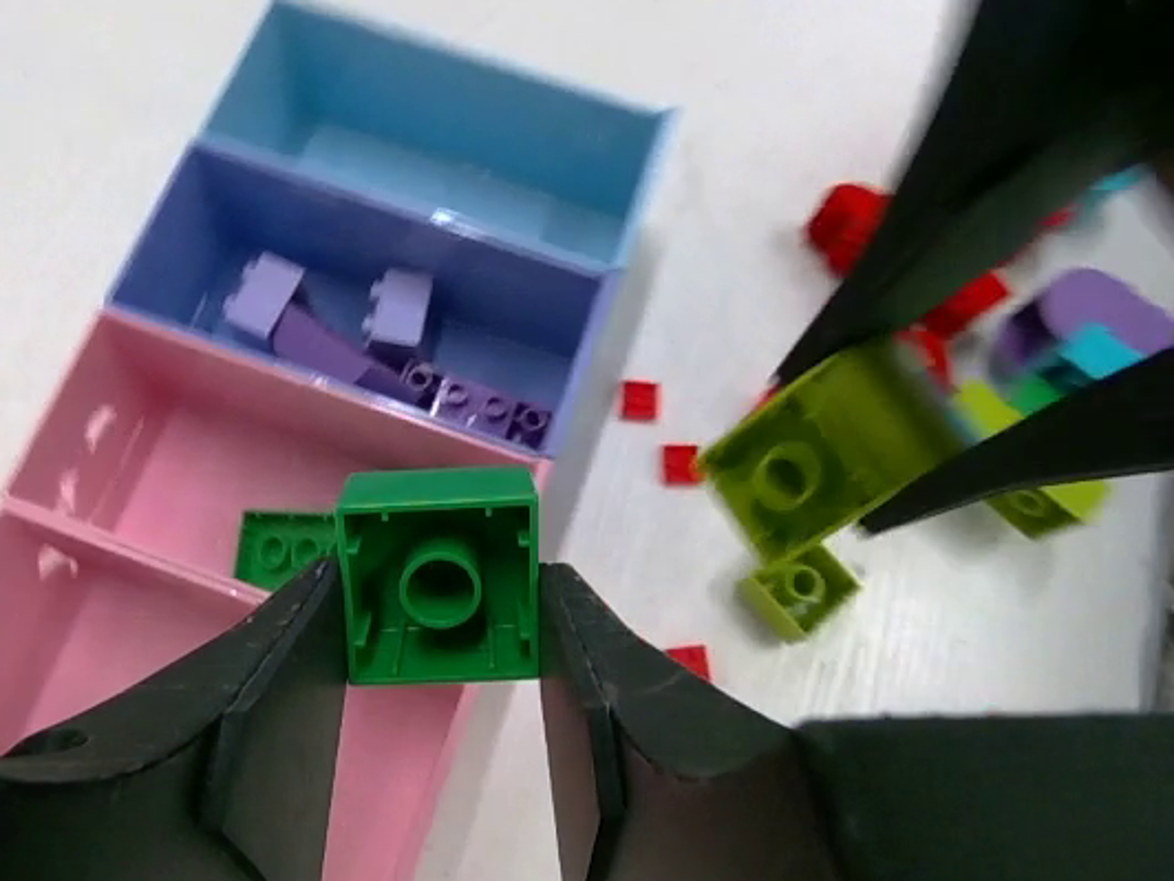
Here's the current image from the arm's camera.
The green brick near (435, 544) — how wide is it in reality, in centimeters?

Roughly 3.1cm

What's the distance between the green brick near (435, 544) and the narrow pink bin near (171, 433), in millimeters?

Roughly 252mm

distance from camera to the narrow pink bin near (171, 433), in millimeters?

Roughly 357mm

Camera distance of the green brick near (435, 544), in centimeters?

Roughly 13.7cm

